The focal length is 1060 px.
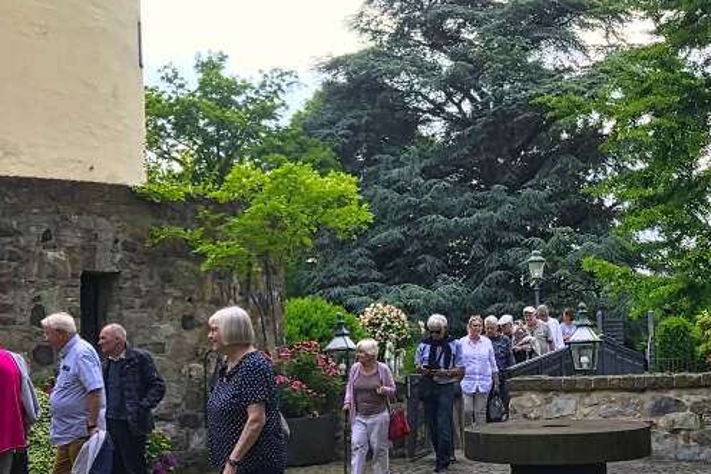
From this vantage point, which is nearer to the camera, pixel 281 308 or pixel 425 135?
pixel 281 308

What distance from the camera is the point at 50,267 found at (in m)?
12.2

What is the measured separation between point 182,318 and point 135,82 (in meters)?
4.41

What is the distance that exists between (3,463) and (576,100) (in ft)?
59.9

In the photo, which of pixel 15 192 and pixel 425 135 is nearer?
pixel 15 192

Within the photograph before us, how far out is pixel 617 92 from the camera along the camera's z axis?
2275 centimetres

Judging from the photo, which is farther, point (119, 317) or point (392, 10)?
point (392, 10)

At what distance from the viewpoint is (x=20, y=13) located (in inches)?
564

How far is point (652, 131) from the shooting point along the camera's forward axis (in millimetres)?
21148

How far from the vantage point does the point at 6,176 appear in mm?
12055

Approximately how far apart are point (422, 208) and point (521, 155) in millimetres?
3737

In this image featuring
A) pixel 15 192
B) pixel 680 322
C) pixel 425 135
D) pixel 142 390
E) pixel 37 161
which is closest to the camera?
pixel 142 390

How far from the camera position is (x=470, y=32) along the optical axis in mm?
32976

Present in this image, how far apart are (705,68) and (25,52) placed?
13.6 m

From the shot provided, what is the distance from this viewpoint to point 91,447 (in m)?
7.95

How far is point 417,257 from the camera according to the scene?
1183 inches

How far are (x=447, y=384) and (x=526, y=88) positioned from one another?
2040 centimetres

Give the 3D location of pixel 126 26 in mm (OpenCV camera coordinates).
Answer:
(-3267, -3018, 15666)

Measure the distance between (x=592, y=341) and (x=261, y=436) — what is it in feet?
26.3

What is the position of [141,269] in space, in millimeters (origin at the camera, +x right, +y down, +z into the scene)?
(-2543, 398, 12867)

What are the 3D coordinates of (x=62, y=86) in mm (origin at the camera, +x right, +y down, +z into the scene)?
(-3934, -2020, 14724)

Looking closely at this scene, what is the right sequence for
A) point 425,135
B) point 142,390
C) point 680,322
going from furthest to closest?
1. point 425,135
2. point 680,322
3. point 142,390

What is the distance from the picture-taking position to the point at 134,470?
8.90 metres
